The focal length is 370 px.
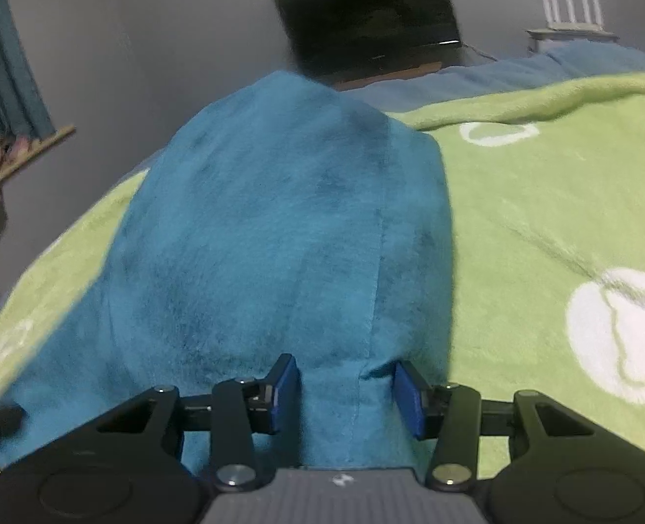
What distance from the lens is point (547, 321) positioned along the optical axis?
0.21 metres

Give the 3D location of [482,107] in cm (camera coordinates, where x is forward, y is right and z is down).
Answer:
(46.4, 22.7, -22.8)

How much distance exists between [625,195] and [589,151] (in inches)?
4.00

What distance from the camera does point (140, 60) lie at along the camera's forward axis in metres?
2.00

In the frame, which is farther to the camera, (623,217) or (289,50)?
(289,50)

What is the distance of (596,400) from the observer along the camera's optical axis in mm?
151

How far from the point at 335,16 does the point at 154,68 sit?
53.60 inches

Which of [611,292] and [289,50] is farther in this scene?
[289,50]

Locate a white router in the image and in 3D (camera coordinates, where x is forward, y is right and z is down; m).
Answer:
(572,12), at (1.117, 1.143, -1.208)

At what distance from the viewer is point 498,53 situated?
143.5 cm

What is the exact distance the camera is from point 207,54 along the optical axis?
1.99 metres

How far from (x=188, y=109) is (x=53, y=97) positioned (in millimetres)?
995

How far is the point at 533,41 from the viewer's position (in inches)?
51.94

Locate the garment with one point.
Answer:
(275, 228)

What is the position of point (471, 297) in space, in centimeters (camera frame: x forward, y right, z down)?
(25.8, 11.1, 2.6)

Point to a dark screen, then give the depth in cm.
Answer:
(373, 26), 149.8 cm

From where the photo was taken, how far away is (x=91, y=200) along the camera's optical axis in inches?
67.60

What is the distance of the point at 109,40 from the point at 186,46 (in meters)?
0.53

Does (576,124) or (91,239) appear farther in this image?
(91,239)

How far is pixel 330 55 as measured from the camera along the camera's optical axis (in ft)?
5.48
